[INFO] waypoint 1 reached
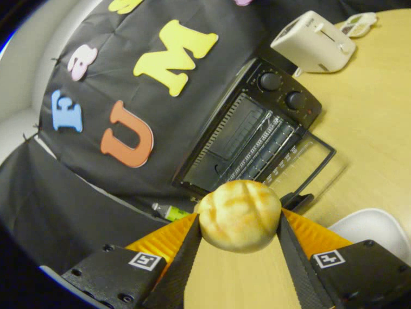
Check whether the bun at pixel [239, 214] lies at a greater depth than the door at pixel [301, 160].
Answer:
No
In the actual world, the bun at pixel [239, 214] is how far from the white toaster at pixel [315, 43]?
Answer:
About 15.9 inches
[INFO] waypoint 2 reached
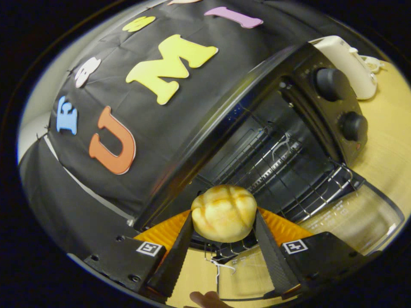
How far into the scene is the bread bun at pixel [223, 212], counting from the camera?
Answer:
About 4.4 inches
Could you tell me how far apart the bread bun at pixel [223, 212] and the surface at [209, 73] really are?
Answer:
About 20.6 inches
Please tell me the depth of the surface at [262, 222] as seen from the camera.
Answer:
About 3.7 inches
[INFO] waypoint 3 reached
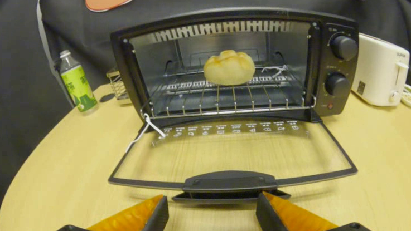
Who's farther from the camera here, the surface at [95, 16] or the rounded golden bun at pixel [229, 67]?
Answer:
The surface at [95, 16]
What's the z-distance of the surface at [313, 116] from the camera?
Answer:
About 9.3 inches
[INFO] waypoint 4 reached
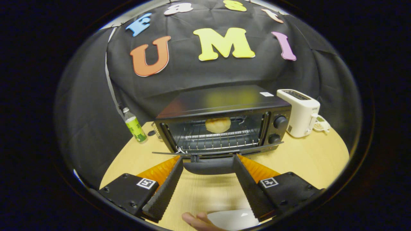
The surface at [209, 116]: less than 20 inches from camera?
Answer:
Yes
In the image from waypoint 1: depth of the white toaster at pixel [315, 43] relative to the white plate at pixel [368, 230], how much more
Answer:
About 5.2 inches
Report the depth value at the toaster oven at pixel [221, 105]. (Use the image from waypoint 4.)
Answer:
About 8.8 inches
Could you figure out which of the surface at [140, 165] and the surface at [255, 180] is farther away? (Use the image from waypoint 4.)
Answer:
The surface at [140, 165]
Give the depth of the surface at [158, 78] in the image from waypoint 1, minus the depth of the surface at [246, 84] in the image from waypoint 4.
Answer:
5.9 inches
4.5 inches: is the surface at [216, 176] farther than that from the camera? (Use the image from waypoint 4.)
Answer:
Yes
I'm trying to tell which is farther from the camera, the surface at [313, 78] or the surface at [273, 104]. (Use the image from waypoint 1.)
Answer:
The surface at [313, 78]
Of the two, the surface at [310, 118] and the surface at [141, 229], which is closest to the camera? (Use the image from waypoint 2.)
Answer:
The surface at [310, 118]
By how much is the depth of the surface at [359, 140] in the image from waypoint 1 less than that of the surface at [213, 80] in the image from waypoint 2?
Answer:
9.8 inches
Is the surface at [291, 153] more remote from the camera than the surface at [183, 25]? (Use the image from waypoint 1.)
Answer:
No
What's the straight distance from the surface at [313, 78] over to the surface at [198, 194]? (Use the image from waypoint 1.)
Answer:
About 19.9 inches
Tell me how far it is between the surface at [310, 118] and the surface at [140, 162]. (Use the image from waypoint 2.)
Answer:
About 23.1 inches
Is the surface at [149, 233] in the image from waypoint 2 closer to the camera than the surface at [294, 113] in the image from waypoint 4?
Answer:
Yes
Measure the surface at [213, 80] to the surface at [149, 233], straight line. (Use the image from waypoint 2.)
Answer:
About 21.0 inches
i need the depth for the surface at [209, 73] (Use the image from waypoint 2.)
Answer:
About 17.2 inches
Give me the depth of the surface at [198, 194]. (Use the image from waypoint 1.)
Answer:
About 15.3 inches
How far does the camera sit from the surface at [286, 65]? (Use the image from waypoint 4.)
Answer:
About 18.4 inches
